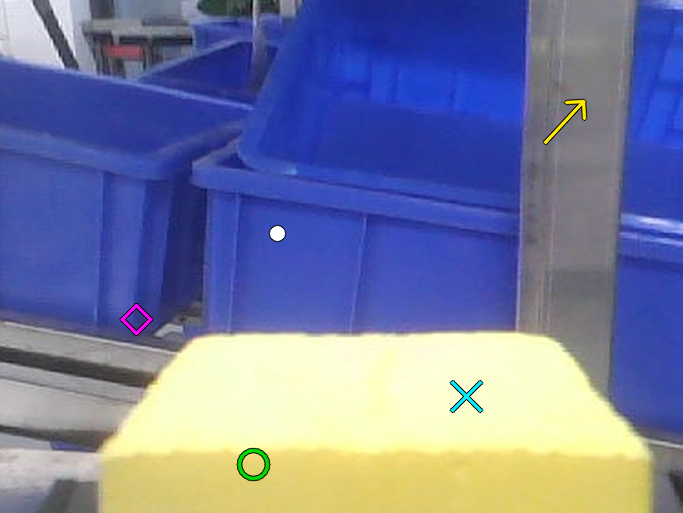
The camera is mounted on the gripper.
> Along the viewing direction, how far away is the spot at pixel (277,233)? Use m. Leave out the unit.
0.683
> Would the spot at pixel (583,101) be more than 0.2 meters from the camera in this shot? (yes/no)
yes
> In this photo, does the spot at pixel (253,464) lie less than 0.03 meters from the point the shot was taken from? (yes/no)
no
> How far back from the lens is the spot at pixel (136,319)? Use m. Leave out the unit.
0.725
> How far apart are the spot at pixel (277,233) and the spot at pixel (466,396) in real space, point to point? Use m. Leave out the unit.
0.600
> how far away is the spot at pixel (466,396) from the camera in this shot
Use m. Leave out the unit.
0.087
